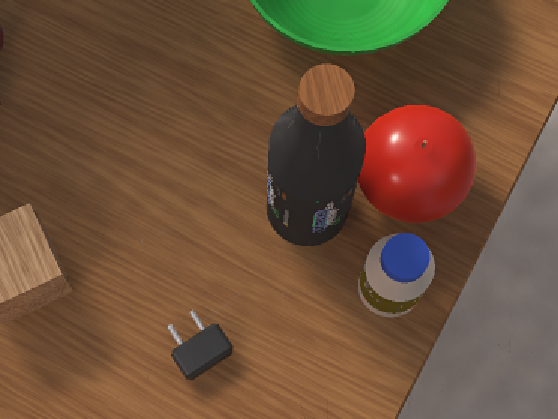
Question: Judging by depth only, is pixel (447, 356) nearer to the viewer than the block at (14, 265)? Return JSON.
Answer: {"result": false}

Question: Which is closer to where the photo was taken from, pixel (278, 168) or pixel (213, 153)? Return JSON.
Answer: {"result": "pixel (278, 168)"}

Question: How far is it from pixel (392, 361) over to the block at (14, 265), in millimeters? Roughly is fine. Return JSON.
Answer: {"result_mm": 273}

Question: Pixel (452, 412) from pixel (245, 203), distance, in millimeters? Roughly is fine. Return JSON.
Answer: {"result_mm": 796}

